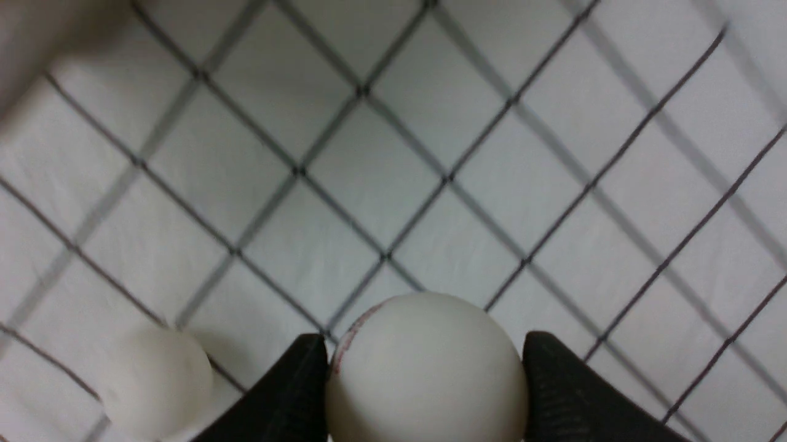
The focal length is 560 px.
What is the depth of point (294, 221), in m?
0.226
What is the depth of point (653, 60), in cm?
22.9
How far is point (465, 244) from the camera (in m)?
0.234
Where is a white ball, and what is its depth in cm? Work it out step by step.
Pixel: (427, 385)
Edges: (331, 367), (522, 367)
Size in pixels = 522 - 331 = 191 px
True size ≈ 3.6 cm
Depth = focal length · true size / size in pixels = 560 · 3.6 / 191 = 10.6 cm
